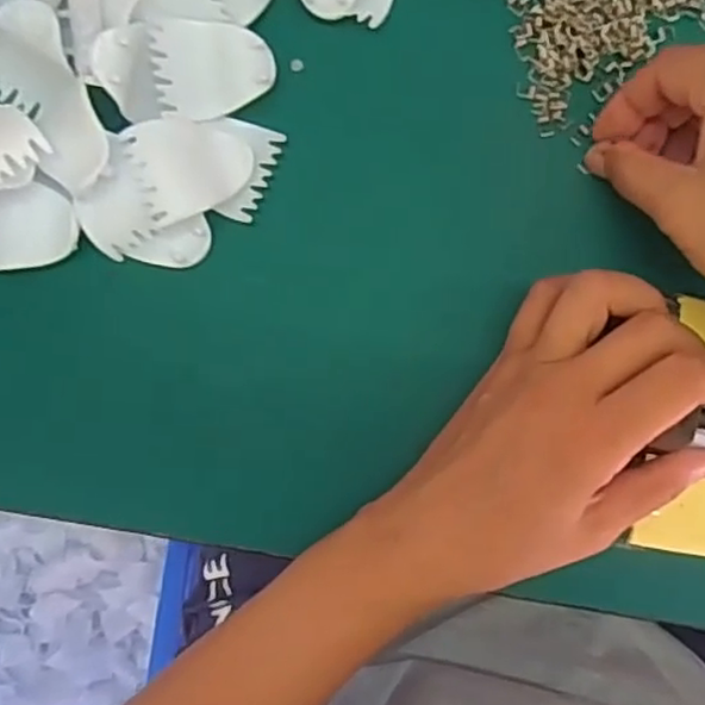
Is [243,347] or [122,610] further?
[122,610]

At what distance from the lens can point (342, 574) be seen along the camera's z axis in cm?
29.8

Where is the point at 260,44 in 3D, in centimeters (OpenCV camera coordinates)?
(-3.4, -12.3, 32.4)

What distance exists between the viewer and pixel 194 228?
13.00 inches

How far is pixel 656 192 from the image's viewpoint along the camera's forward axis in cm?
27.8

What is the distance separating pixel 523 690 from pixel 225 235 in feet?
0.86

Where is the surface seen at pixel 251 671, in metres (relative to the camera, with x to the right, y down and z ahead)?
(-0.036, 0.119, 0.296)

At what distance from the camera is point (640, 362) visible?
10.42 inches

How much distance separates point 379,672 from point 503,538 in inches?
6.26

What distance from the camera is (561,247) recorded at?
32.8 cm

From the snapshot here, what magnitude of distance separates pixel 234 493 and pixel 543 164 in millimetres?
193

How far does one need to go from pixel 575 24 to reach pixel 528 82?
0.03 metres

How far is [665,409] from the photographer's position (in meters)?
0.25

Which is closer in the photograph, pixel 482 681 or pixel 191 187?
pixel 191 187

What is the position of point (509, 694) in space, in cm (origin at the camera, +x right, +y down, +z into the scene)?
(7.8, 16.9, 37.0)

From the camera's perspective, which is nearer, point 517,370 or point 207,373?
point 517,370

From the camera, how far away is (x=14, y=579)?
0.96 m

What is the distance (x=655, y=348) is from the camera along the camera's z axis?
0.27 m

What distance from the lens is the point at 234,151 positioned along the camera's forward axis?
1.071ft

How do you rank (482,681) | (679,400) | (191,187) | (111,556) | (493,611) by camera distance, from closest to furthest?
(679,400)
(191,187)
(482,681)
(493,611)
(111,556)

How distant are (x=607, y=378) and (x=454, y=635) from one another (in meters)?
0.22

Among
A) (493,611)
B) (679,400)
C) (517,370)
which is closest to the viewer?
(679,400)

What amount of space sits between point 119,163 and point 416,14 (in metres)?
0.14
